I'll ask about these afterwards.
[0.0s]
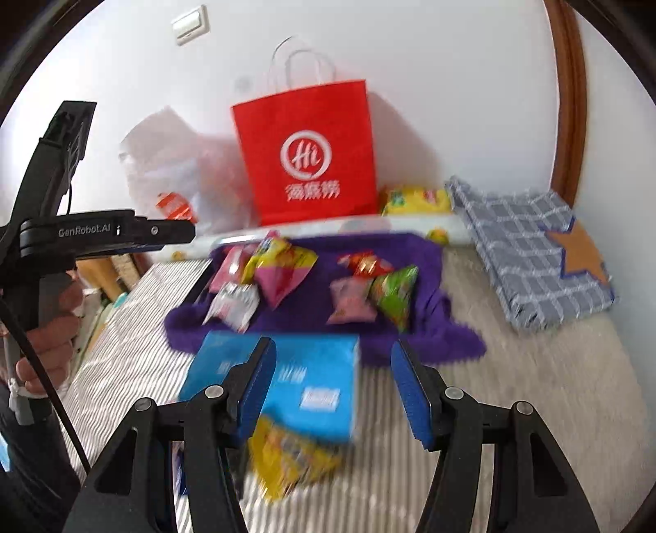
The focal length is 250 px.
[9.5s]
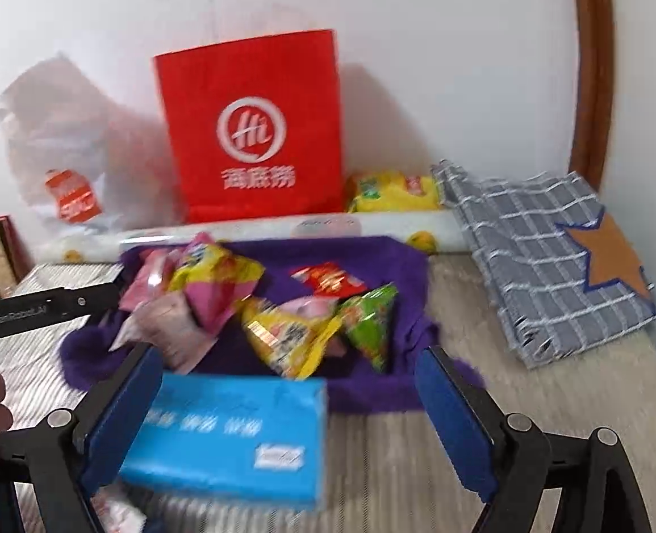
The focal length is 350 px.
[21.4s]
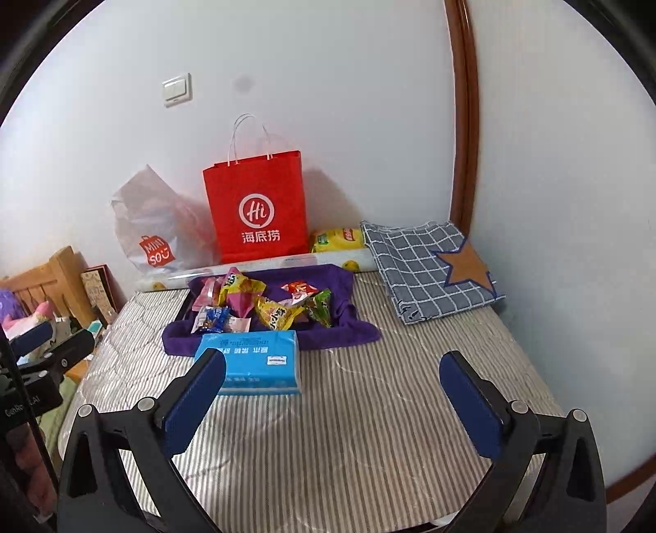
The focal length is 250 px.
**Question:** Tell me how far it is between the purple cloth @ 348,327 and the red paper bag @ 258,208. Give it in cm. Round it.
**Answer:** Approximately 34 centimetres.

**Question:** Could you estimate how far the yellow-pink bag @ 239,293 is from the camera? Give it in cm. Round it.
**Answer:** Approximately 46 centimetres.

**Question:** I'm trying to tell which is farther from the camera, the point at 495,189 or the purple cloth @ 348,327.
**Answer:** The point at 495,189.

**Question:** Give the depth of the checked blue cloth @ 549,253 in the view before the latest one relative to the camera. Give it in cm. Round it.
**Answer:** Approximately 37 centimetres.

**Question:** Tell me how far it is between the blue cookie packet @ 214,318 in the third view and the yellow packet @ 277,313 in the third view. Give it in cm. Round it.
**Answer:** Approximately 12 centimetres.

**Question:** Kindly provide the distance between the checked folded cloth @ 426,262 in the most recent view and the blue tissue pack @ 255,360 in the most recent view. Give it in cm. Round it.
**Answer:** Approximately 43 centimetres.

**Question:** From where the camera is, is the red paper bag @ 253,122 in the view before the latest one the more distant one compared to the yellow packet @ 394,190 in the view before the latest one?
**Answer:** No.

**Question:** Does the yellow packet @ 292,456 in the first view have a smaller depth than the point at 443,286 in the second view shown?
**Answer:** Yes.

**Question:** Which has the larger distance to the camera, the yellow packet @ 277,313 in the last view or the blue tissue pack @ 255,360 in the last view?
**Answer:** The yellow packet.

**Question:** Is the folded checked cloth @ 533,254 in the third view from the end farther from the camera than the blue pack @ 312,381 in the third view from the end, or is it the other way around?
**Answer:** The folded checked cloth.

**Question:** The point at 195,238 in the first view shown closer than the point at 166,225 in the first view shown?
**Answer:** No.

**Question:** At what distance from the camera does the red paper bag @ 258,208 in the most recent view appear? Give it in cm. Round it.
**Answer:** Approximately 54 centimetres.

